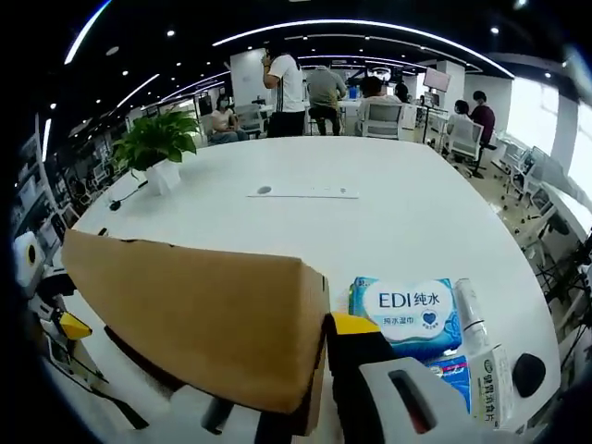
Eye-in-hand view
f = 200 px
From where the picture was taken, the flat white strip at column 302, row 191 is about 19.3 in away.
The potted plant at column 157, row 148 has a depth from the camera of 17.6 in.
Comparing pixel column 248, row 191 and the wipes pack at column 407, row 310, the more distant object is pixel column 248, row 191.
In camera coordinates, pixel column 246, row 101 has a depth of 169.9 in.
